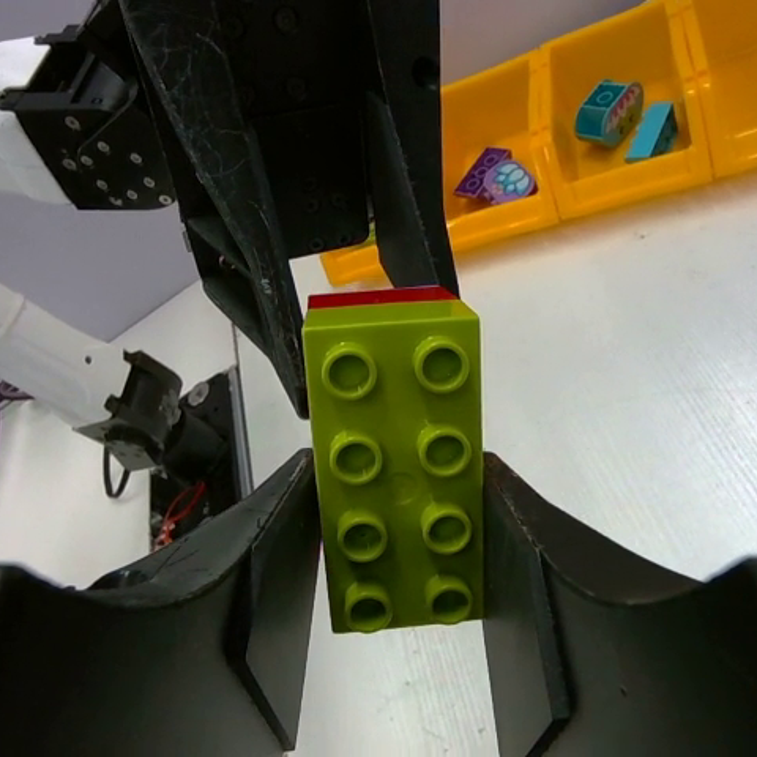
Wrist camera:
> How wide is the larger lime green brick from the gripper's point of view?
3.1 centimetres.
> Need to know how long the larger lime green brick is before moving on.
6.5 centimetres.
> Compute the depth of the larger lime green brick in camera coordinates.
11.2 centimetres.
